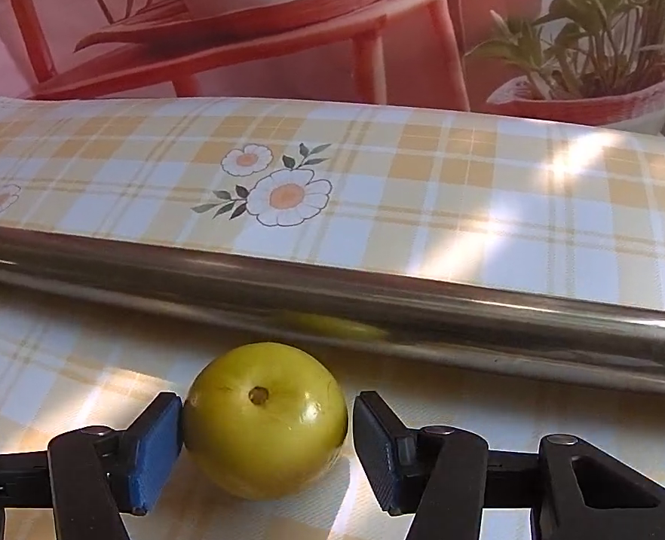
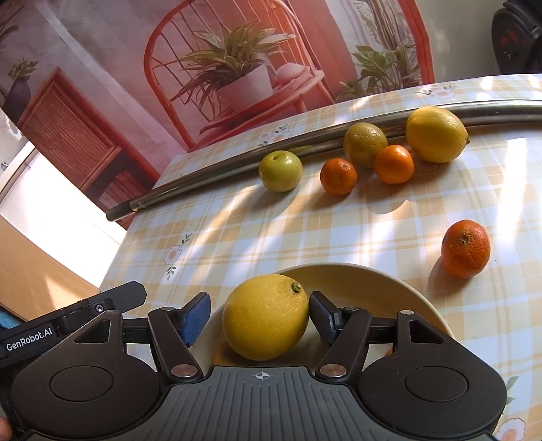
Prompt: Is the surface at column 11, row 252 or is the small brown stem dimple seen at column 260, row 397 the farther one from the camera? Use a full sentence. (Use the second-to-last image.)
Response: As for the surface at column 11, row 252 and the small brown stem dimple seen at column 260, row 397, the farther away is the surface at column 11, row 252.

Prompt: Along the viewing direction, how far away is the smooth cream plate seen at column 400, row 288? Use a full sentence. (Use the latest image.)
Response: Looking through the camera, the smooth cream plate seen at column 400, row 288 is about 13.3 cm away.

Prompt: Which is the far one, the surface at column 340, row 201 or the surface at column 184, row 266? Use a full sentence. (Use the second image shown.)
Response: Between the surface at column 340, row 201 and the surface at column 184, row 266, the one lying at greater depth is the surface at column 184, row 266.

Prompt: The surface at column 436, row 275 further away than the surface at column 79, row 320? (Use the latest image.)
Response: yes

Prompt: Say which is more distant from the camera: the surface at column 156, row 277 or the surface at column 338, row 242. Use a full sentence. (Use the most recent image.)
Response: Of the surface at column 156, row 277 and the surface at column 338, row 242, the camera is farther from the surface at column 156, row 277.

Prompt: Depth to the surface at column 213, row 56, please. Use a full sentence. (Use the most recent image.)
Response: Looking through the camera, the surface at column 213, row 56 is about 47.5 cm away.

